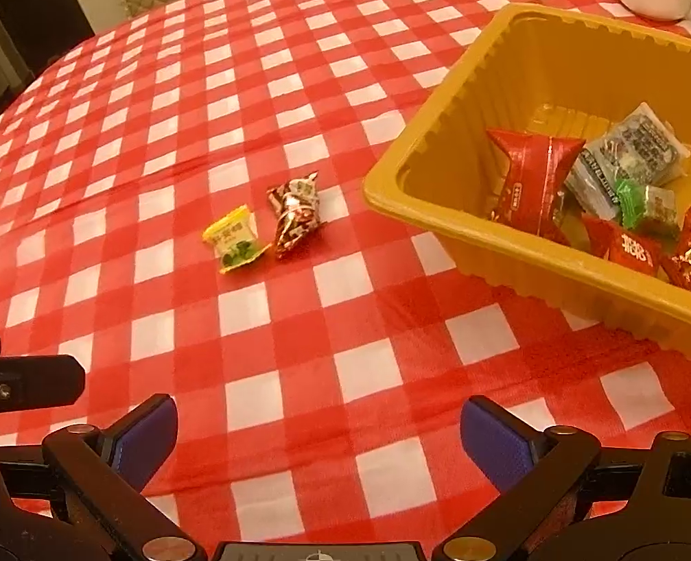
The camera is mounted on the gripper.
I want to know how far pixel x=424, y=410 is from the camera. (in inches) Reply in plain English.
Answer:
Close to 8.5 inches.
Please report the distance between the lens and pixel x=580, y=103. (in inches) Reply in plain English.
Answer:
Estimated at 12.3 inches.
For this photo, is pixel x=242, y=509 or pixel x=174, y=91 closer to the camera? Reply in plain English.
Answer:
Pixel x=242, y=509, by the look of it.
